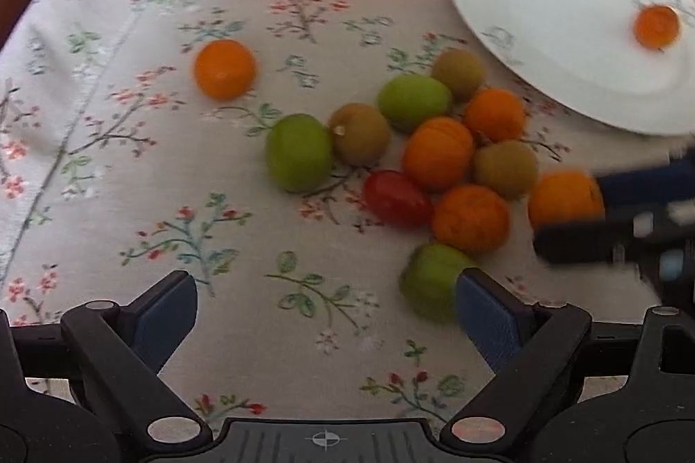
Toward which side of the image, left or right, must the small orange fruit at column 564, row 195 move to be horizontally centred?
left
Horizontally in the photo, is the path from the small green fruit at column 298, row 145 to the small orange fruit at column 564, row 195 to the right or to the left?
right
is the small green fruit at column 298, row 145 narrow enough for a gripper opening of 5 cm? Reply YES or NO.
YES
